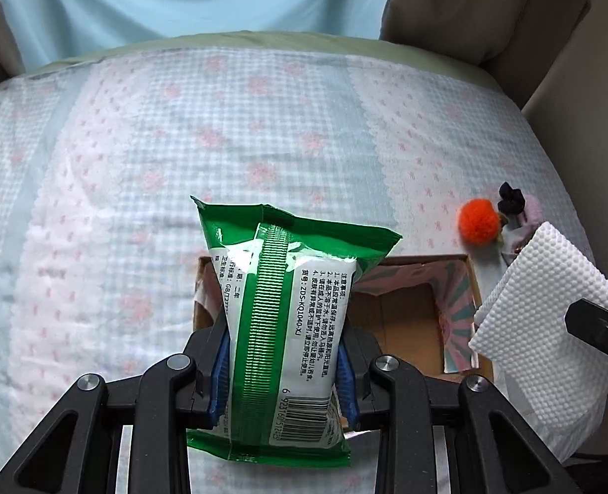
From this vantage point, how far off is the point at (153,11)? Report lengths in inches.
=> 25.3 inches
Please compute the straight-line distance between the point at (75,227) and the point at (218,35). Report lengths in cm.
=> 54.7 centimeters
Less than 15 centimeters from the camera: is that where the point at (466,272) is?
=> nope
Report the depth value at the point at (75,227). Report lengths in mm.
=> 374 millimeters
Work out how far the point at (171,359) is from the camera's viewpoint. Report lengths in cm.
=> 7.8 centimeters
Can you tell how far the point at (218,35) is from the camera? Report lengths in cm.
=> 58.7 centimeters
